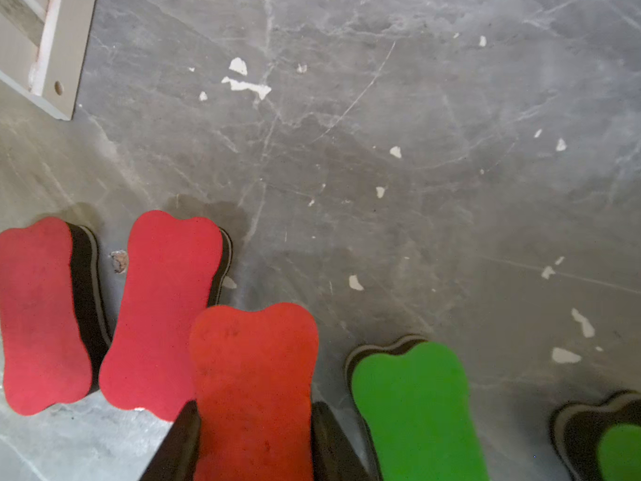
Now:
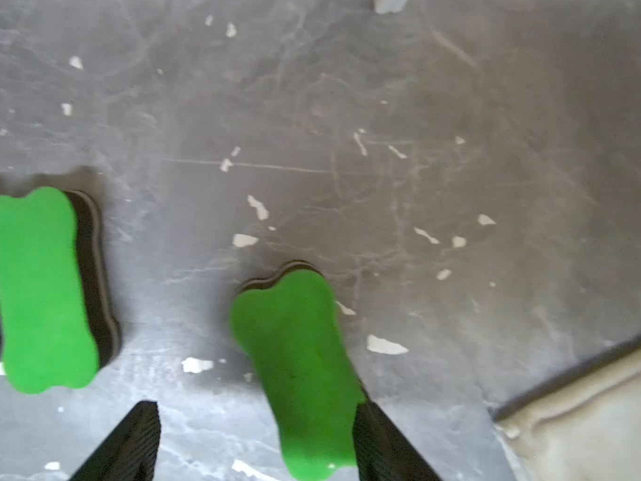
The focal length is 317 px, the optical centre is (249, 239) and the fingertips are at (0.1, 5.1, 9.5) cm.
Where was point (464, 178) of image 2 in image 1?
out of view
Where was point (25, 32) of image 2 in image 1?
[349, 119]
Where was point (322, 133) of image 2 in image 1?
out of view
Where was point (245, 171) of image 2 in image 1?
[569, 282]
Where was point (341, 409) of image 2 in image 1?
out of view
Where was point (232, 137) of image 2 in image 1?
[556, 246]
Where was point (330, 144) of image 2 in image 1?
out of view
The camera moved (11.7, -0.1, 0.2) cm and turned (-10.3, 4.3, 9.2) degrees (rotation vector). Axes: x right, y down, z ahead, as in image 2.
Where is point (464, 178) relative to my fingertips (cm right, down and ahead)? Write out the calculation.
In image 1: out of view, so can't triangulate
Estimated depth ≈ 12.6 cm
Right of the camera = (x − centre x) × depth / focal length = (464 − 249) × 12.6 / 317 = 8.5 cm
Down from the camera = (y − centre y) × depth / focal length = (178 − 239) × 12.6 / 317 = -2.4 cm
From the fingertips = (right, down, depth) − fingertips = (8.5, -2.4, 12.6) − (0.1, 5.1, 9.5) = (8.4, -7.5, 3.1) cm
Between the fingers? no
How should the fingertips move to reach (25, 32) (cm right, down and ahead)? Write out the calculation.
In image 1: (349, 119)
Lens distortion: small
With the camera's turn undone = (349, 119) rotated by (10.3, -4.3, -9.2) degrees = (305, 37)
Shift in x = 305 − 25 = 280 px
Pixels from centre = 305 − 249 = 56 px
Depth = (focal length × move right − pixels from centre × move ahead) / shift = (317 × 11.7 − 56 × 0.2) / 280 = (3708.9 − 11.2) / 280 = 3697.7 / 280 = 13.2 cm
Right of the camera ≈ -9.4 cm
Down from the camera ≈ -8.1 cm
From the fingertips = (right, down, depth) − fingertips = (-9.4, -8.1, 13.2) − (0.1, 5.1, 9.5) = (-9.5, -13.2, 3.7) cm
Between the fingers? no
